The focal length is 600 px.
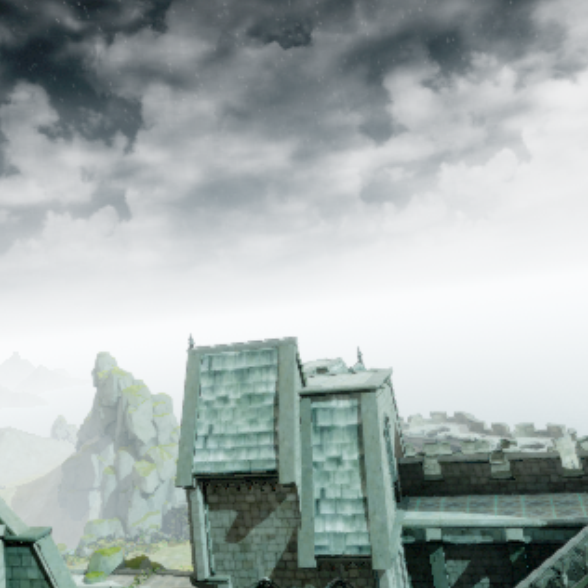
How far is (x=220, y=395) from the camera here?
29.1m

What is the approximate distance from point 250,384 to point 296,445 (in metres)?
3.42

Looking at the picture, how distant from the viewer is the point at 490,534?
28.0 metres

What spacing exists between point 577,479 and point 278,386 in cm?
1469

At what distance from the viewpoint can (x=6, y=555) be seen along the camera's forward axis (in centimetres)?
2452

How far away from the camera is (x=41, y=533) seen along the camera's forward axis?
24486 mm

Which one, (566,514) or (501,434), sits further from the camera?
(501,434)

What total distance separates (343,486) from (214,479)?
5.59m

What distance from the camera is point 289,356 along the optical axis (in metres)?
28.7

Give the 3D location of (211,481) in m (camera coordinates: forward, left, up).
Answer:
(27.88, 3.83, -7.97)

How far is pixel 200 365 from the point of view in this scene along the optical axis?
98.2 feet

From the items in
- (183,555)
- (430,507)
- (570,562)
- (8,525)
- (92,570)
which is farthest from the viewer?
(183,555)

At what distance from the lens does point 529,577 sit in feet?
83.3

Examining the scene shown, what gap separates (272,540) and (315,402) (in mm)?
5931

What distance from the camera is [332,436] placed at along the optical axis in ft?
92.9

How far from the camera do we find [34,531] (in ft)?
80.9

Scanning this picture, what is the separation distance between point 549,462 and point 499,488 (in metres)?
2.68

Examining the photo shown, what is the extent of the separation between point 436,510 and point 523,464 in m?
4.89

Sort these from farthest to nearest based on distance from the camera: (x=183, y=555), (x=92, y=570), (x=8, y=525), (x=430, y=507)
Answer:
1. (x=183, y=555)
2. (x=92, y=570)
3. (x=430, y=507)
4. (x=8, y=525)

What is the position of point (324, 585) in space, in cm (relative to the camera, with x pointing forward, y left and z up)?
(2689, -106, -1157)

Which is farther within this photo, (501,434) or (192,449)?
(501,434)

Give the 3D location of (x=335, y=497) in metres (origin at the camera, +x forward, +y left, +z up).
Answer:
(27.27, -1.59, -8.33)
